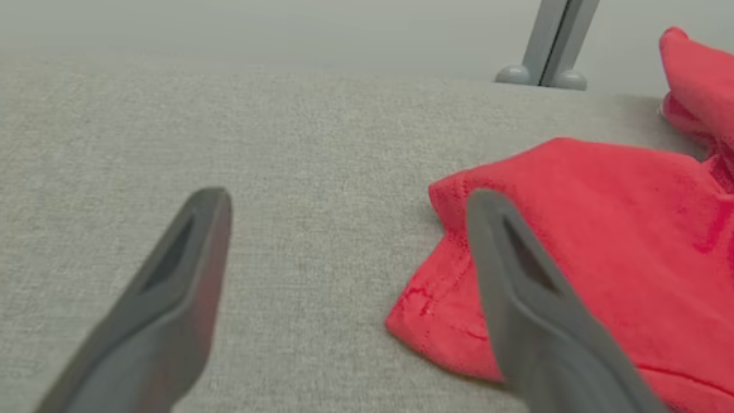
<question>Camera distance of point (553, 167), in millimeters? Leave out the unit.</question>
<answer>250</answer>
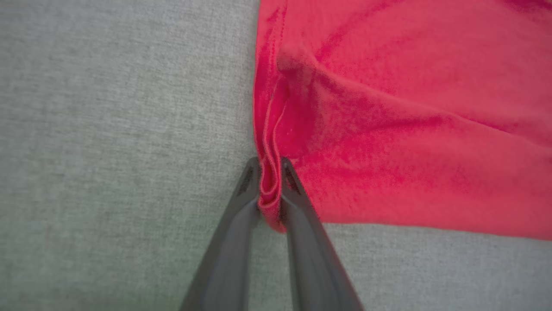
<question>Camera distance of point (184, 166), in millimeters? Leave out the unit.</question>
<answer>96</answer>
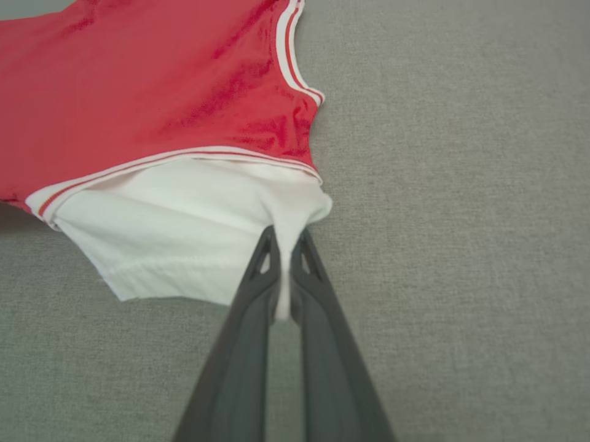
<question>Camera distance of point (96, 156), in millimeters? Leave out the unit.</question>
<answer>196</answer>
